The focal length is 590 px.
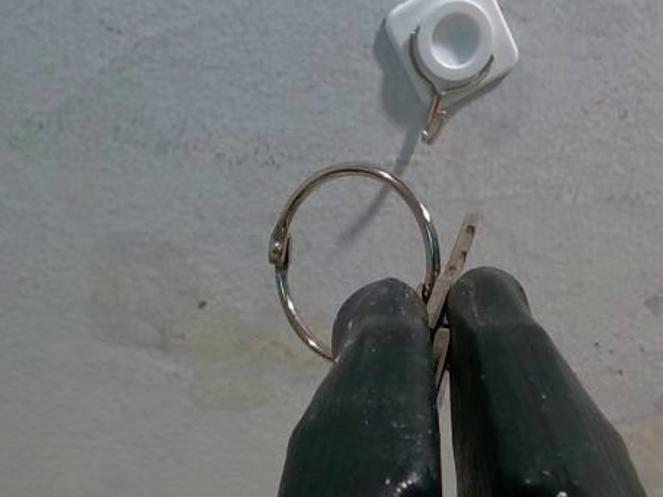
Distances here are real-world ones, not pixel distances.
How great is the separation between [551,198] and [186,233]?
0.150 metres

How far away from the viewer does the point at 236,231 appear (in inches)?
9.64

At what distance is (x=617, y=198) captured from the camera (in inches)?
9.11

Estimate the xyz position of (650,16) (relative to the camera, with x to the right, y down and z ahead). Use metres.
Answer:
(0.118, -0.086, 0.207)

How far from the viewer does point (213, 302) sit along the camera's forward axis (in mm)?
257

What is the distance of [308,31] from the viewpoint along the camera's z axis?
0.216 meters

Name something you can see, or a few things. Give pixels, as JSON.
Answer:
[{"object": "ring", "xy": [351, 259]}, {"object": "flat metal key", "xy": [449, 271]}]

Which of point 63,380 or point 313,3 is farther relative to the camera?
point 63,380

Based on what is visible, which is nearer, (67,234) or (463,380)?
(463,380)

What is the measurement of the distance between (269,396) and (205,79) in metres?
0.141

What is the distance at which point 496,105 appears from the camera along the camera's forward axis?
22.1 cm

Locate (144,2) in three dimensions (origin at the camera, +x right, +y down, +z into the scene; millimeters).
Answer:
(-66, -87, 215)

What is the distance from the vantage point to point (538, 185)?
23.1cm

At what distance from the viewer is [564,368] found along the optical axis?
0.068 meters

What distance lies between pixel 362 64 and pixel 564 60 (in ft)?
0.249

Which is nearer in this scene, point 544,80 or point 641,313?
point 544,80

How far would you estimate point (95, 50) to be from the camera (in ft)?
0.727

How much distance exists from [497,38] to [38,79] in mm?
170
